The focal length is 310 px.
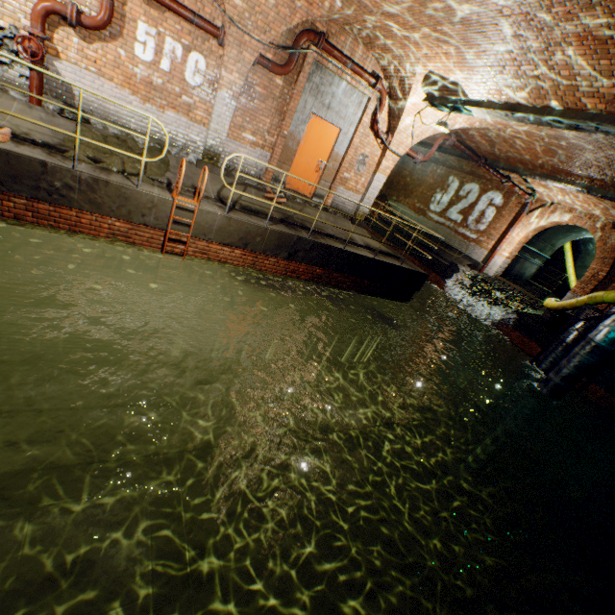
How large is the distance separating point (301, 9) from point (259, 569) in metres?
11.5

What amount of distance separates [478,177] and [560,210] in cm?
480

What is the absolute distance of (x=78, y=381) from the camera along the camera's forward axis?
7.20 m

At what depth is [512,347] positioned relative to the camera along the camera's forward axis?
12.8m

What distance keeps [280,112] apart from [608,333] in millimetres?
10639

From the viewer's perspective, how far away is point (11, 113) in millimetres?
4746

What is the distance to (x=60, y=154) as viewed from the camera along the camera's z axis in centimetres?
580

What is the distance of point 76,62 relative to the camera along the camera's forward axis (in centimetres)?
625

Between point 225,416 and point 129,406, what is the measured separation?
93.8 inches

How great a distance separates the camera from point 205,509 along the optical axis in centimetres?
655

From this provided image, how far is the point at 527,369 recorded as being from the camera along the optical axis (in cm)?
1130

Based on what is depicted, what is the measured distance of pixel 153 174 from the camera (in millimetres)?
6730

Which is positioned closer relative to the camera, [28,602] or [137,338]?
[28,602]

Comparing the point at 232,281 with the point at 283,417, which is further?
the point at 283,417

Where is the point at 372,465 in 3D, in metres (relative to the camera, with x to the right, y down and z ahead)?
(2.01, 4.90, 9.53)

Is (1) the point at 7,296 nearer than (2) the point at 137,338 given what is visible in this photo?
Yes

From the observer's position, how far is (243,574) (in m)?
6.01

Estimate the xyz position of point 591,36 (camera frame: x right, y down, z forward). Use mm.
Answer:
(3892, -3708, 4215)

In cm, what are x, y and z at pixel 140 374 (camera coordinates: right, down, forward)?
(-433, 174, 799)

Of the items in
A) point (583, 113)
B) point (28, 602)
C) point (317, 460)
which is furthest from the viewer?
point (317, 460)

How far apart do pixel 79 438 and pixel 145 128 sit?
7158 mm

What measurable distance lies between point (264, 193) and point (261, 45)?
330cm

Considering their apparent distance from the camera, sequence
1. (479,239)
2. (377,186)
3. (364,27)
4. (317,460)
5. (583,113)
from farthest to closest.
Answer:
(479,239)
(377,186)
(317,460)
(364,27)
(583,113)
